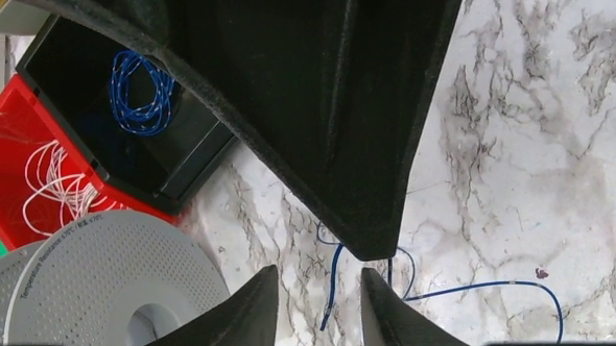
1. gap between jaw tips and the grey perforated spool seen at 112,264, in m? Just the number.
0.194
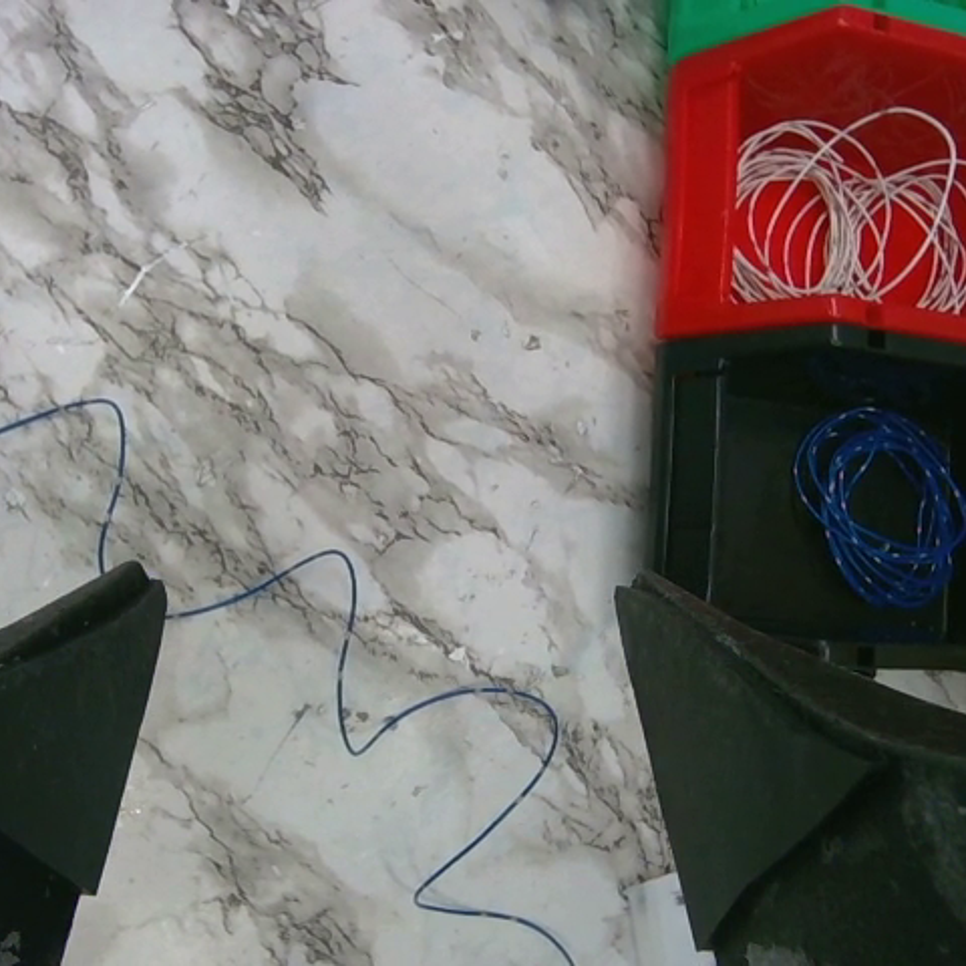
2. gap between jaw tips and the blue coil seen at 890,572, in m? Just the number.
0.294
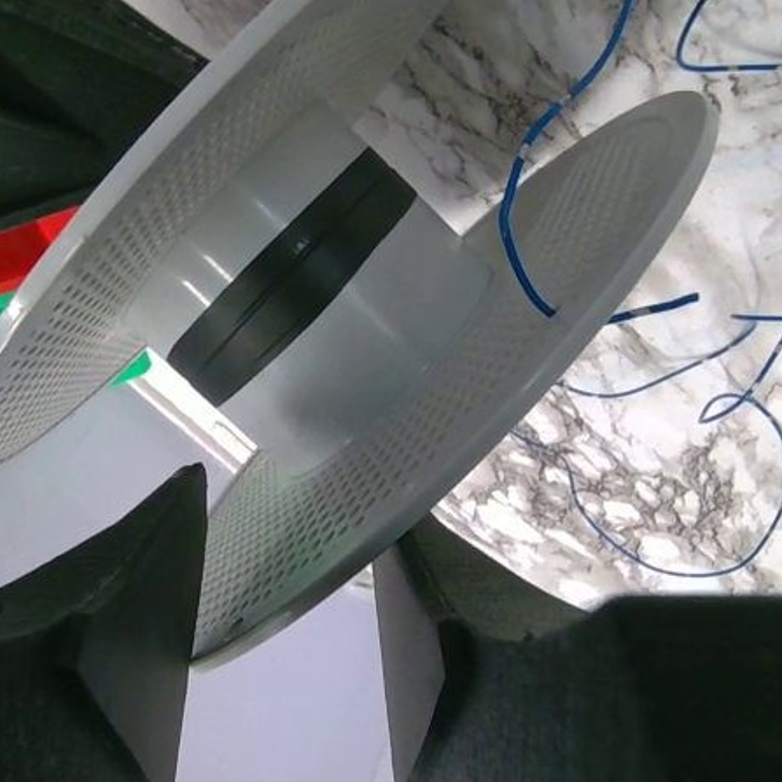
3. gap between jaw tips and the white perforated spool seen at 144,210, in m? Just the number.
0.069
